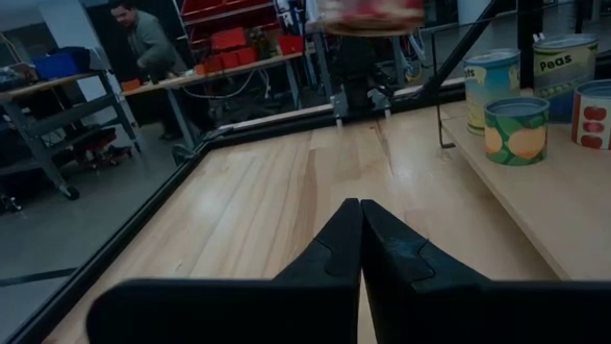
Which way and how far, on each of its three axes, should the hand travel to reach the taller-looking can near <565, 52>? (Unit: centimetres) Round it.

right: 26 centimeters / up: 4 centimeters / forward: 32 centimeters

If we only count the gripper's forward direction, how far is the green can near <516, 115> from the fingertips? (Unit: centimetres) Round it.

24 centimeters

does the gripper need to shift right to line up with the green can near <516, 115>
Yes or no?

yes

